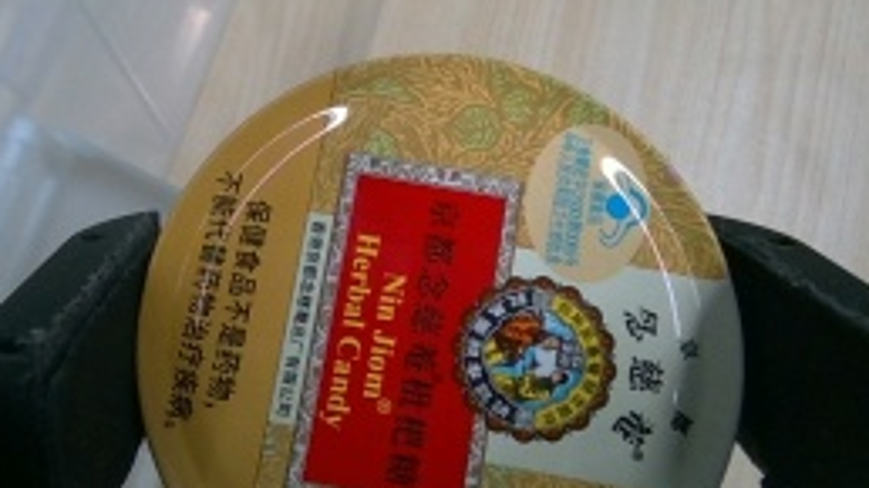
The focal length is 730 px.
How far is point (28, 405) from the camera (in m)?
0.064
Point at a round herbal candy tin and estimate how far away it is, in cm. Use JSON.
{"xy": [442, 341], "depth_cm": 7.8}
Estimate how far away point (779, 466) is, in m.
0.081
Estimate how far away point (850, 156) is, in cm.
22.0
